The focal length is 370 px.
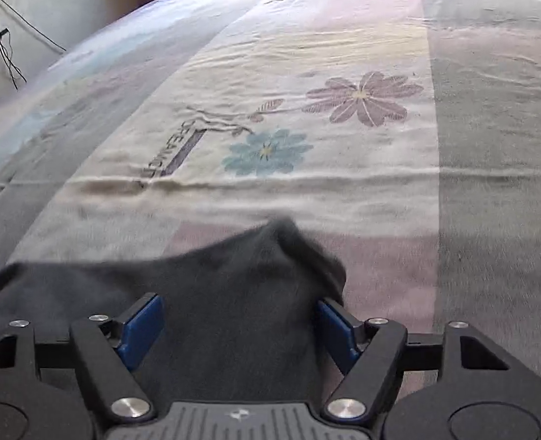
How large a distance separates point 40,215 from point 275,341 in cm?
28.9

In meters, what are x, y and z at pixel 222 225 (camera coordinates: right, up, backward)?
(-0.032, -0.004, -0.242)

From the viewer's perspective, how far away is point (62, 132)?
1.525ft

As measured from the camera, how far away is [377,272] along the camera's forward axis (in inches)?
7.33

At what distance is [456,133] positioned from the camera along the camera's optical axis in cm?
24.5

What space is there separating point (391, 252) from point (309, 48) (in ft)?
1.086

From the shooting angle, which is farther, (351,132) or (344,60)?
(344,60)

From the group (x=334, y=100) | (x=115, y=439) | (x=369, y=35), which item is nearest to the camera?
(x=115, y=439)

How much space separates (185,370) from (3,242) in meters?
0.285

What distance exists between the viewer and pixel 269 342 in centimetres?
14.4

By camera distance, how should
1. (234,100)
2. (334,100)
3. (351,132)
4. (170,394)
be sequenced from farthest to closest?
(234,100) > (334,100) > (351,132) > (170,394)

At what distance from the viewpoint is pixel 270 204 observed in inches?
9.63

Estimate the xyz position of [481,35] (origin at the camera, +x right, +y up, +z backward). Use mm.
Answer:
(266, 224, -353)

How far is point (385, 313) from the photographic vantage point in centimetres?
16.8

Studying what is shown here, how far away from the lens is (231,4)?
78.3cm

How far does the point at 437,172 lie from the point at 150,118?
312 mm

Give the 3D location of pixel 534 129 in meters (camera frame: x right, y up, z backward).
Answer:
(0.208, 0.069, -0.224)

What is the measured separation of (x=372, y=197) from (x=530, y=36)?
364mm

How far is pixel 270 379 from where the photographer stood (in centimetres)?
13.3

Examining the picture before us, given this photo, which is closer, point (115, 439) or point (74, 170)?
point (115, 439)

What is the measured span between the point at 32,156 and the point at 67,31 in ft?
6.048

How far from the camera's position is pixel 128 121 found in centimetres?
40.6

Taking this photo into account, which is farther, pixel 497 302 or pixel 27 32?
pixel 27 32
